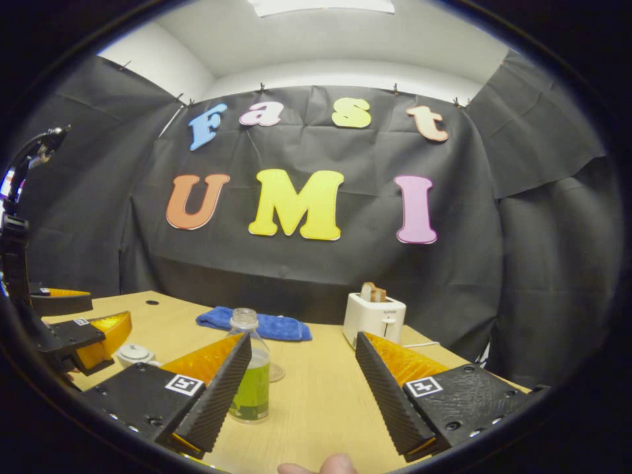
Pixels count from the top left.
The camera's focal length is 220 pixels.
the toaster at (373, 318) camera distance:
19 inches
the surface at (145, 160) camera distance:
37 inches
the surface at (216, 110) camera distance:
41 inches
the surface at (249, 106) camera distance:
40 inches
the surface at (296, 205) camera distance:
33 inches
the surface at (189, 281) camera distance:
31 inches
